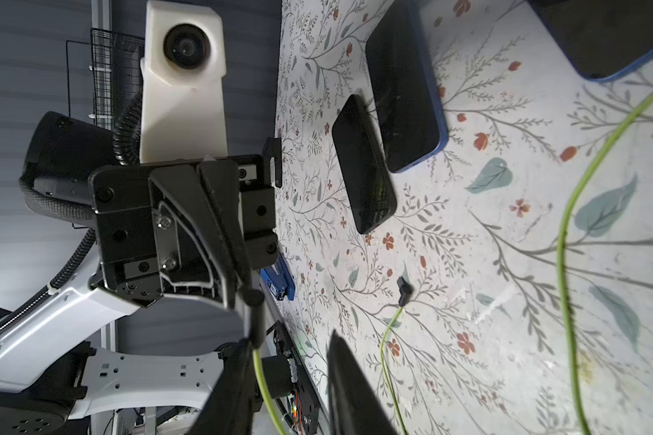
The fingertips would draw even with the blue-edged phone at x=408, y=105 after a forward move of 8.1 in.
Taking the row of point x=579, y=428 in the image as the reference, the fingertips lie above it.
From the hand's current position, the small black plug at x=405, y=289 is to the right.
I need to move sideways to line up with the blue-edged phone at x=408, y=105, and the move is 3.9 in to the right.
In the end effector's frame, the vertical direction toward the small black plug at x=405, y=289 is down.
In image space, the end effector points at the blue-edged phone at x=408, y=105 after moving up.
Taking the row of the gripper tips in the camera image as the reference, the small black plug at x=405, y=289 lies above it.
